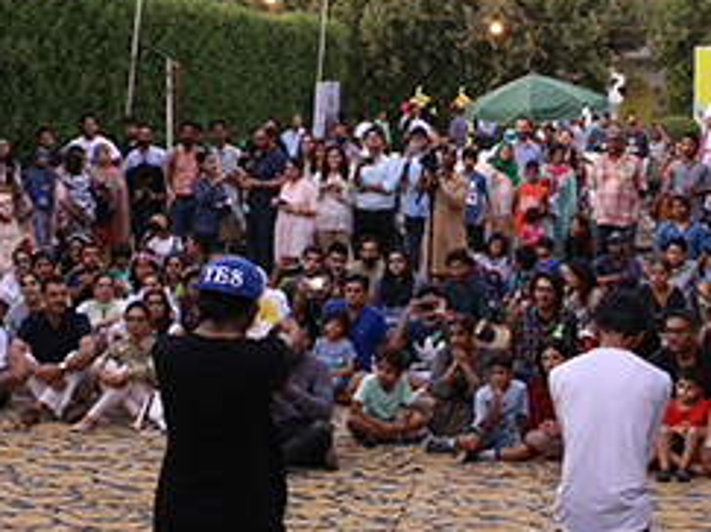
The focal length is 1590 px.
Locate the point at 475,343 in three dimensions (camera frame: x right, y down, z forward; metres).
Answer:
(0.82, 0.53, 10.79)

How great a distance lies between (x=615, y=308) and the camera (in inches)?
219

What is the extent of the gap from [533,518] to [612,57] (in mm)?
32177

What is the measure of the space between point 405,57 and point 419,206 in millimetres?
21138

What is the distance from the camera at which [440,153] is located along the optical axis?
17.1 metres

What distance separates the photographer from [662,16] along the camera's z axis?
4018 cm

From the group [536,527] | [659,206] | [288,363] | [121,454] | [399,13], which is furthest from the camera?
[399,13]

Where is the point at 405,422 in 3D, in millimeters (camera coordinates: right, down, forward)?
(341, 1068, 10759)

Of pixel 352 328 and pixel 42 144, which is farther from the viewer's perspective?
pixel 42 144

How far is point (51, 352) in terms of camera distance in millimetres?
11838

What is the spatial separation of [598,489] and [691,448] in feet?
15.2

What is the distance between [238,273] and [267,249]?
40.2ft

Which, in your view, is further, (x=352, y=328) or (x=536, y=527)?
(x=352, y=328)

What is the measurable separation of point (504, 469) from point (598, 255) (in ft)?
23.8

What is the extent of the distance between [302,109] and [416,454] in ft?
66.0

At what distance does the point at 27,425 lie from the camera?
11.4 metres

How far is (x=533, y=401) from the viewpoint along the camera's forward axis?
1057 centimetres

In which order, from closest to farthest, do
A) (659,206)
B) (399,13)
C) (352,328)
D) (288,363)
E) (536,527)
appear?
(288,363), (536,527), (352,328), (659,206), (399,13)

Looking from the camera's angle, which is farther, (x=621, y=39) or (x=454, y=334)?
(x=621, y=39)

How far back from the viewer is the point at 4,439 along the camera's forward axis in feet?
35.5

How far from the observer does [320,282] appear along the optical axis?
13359mm

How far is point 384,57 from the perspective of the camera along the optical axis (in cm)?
3718

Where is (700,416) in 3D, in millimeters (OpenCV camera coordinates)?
(2164, 942, 9811)
